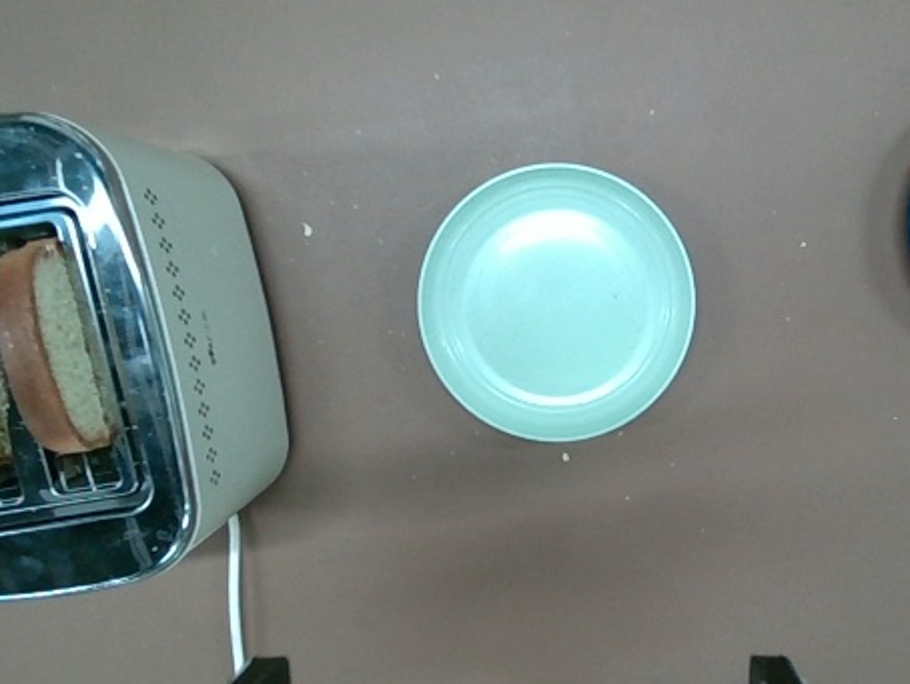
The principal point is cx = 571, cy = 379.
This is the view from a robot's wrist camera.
- Where in 3D space is the slice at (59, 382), relative to the camera? Use the camera axes x right, y down, z forward and give the answer in cm.
= (-23.9, 0.1, 35.9)
- Estimate the offset from the camera to the toaster in cm, expressed along x right, y down, z forward.
= (-22.3, -8.5, 40.8)
